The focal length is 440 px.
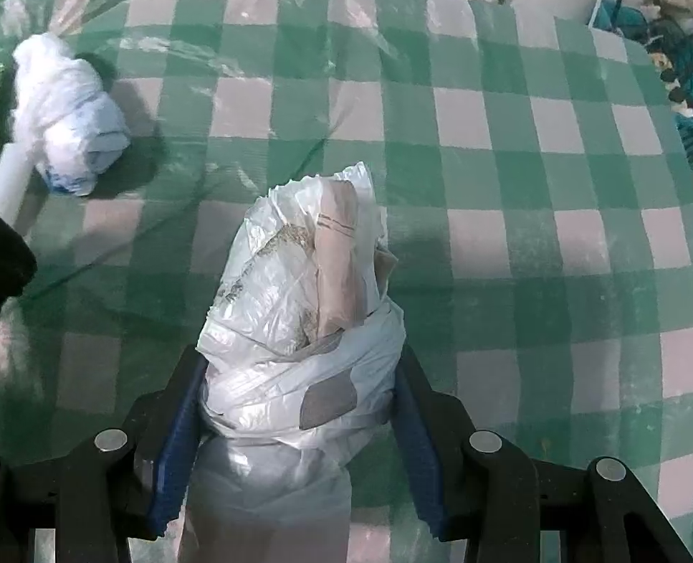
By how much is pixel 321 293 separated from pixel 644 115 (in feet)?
0.849

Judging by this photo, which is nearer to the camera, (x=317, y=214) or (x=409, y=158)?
(x=317, y=214)

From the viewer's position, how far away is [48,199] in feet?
0.599

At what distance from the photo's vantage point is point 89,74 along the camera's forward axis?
164 mm

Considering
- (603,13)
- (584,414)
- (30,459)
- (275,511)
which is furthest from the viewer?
(603,13)

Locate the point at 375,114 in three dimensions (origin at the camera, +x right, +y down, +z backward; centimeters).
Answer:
(1.6, -8.4, -21.3)

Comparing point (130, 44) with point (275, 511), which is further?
point (130, 44)

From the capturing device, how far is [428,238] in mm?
205

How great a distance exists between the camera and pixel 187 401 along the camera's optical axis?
3.54 inches

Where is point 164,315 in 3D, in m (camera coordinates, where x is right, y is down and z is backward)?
(-0.079, 0.016, -0.182)

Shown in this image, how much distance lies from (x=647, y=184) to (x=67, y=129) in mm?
302

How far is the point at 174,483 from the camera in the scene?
0.076m

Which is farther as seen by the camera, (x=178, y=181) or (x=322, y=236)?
(x=178, y=181)

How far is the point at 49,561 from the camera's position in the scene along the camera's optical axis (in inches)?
5.28

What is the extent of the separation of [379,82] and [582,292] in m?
0.151

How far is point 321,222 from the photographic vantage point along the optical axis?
0.316ft

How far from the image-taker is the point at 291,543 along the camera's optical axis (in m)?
0.094

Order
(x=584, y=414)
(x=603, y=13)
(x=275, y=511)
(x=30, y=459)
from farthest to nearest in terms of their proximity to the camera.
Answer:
(x=603, y=13)
(x=584, y=414)
(x=30, y=459)
(x=275, y=511)

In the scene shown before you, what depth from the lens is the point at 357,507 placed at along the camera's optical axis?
171 millimetres

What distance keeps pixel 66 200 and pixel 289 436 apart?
172 millimetres

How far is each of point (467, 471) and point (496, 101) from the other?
207mm

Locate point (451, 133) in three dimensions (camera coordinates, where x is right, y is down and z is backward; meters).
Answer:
(0.056, -0.076, -0.217)

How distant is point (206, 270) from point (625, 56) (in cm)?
29.6
